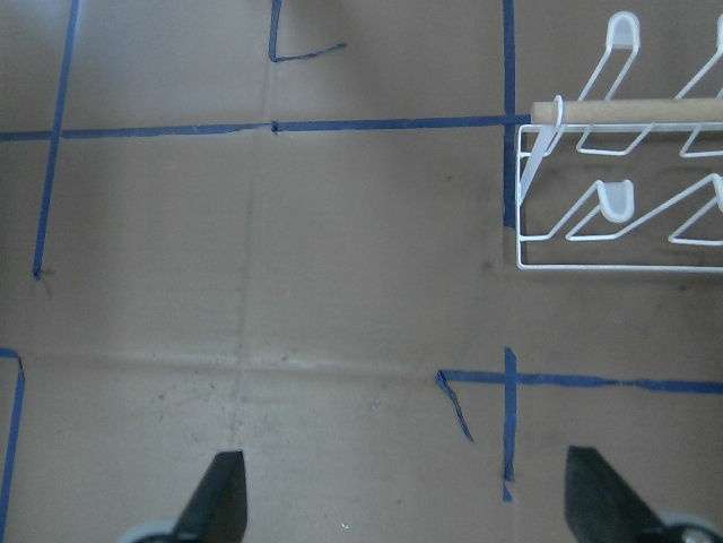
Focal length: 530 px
In this photo, of the point at (653, 524) and the point at (388, 186), the one closer to the camera is the point at (653, 524).
The distance between the lens and the point at (11, 310) is 55.8 centimeters.
The estimated distance from the point at (486, 293) to the point at (538, 483) is 16.7 centimeters.
Of the point at (538, 483) and the point at (23, 335), the one in front from the camera's view is the point at (538, 483).
The point at (32, 424) lies at roughly 53.2 centimeters from the camera.
